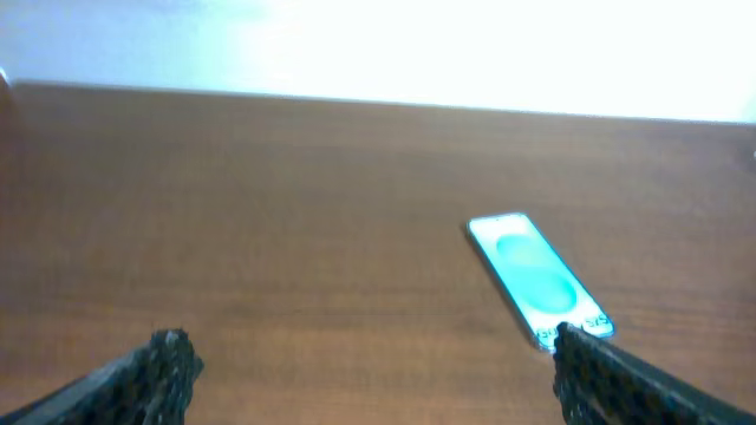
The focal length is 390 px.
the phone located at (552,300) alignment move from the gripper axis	right 6 inches, then down 5 inches
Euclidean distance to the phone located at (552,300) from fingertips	11 inches
